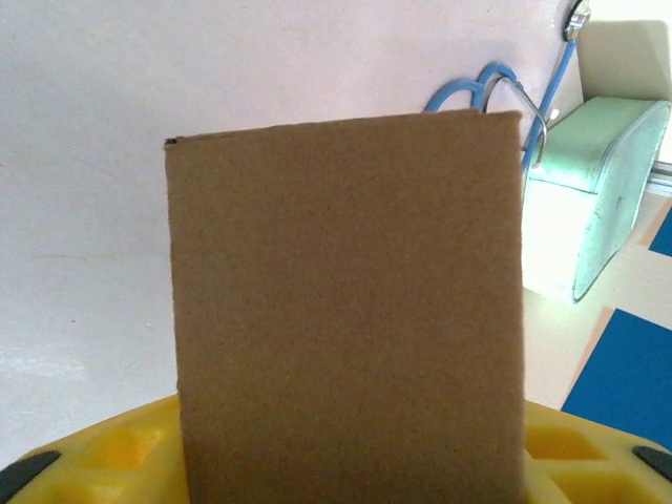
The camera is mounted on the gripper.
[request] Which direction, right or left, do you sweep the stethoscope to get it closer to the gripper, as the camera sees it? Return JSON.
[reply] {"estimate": "left"}
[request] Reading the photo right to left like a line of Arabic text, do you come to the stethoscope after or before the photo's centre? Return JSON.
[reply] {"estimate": "before"}
